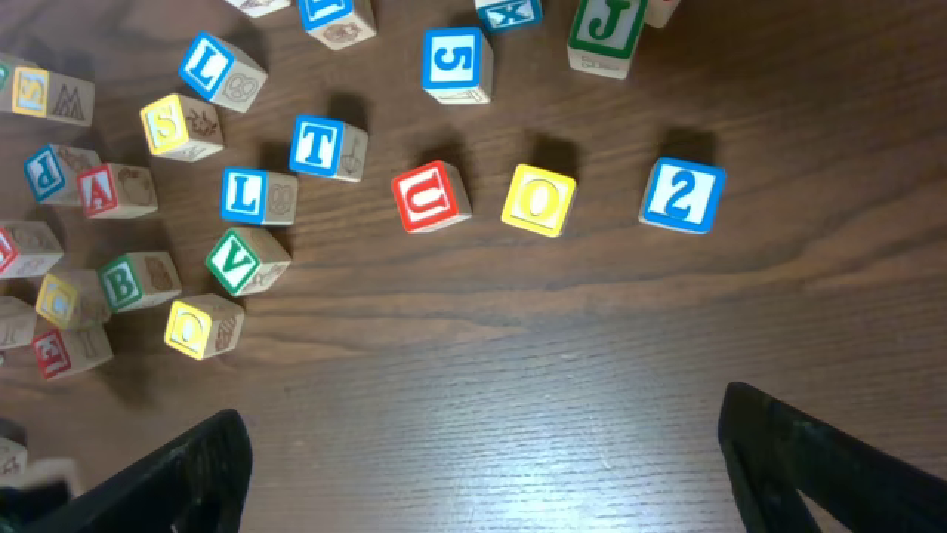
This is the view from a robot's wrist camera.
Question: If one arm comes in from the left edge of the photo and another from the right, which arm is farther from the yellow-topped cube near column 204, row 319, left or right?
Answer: right

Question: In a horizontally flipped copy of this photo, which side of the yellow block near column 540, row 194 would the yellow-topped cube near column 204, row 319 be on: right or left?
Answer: right

